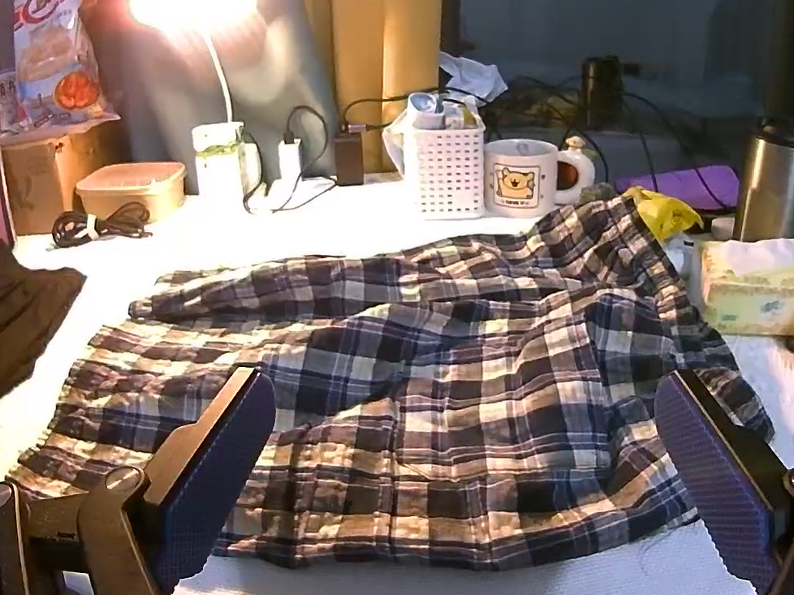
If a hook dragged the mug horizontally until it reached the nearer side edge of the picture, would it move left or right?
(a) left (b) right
b

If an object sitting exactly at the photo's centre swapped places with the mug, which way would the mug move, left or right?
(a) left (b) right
a

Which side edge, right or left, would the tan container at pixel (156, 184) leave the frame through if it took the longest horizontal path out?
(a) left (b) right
b

